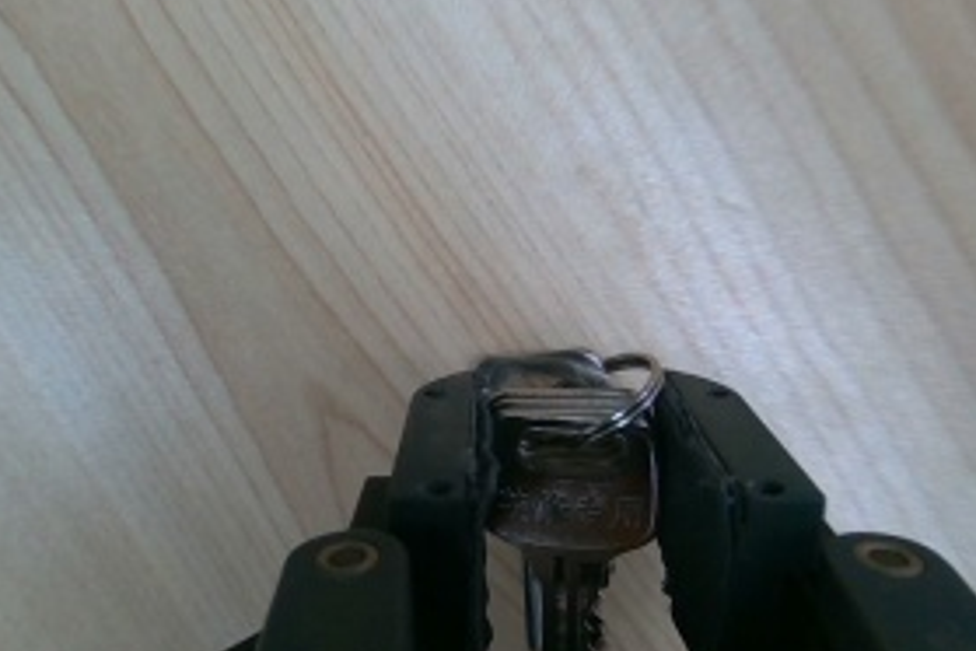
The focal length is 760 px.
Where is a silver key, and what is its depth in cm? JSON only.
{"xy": [575, 477], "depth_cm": 10.0}
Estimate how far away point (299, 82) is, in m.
0.122
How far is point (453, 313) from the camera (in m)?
0.124
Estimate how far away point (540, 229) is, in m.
0.123
